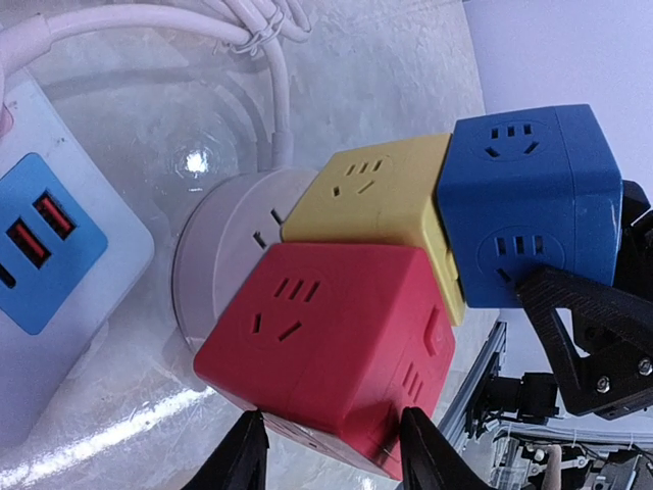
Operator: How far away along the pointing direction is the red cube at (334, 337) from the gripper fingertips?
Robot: Along the tool axis, the red cube at (334, 337) sits beyond the tool tip by 0.9 cm.
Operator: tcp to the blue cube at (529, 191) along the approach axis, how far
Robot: Depth-wise, along the approach, the blue cube at (529, 191) lies in front of the fingers by 3.1 cm.
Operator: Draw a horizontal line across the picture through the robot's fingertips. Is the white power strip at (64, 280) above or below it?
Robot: In the picture, the white power strip at (64, 280) is above the robot's fingertips.
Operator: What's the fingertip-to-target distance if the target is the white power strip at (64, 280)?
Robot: From the fingertips, the distance to the white power strip at (64, 280) comes to 8.3 cm.
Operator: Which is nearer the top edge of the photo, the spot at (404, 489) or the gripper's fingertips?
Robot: The gripper's fingertips are nearer the top of the photo than the spot at (404, 489).
